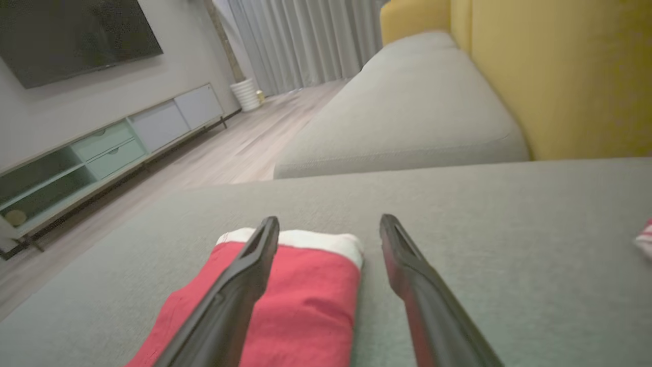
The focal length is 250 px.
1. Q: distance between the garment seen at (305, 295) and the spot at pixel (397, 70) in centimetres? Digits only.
105.3
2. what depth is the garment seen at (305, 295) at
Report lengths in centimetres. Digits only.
16.6
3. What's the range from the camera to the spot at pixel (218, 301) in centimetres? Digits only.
6.9
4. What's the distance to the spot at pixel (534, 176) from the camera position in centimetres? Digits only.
27.5
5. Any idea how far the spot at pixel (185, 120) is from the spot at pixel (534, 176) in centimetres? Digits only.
276.7
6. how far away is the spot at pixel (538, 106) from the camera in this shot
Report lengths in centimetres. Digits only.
44.1
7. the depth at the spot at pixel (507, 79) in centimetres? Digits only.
61.3
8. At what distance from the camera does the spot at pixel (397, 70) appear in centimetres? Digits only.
98.7
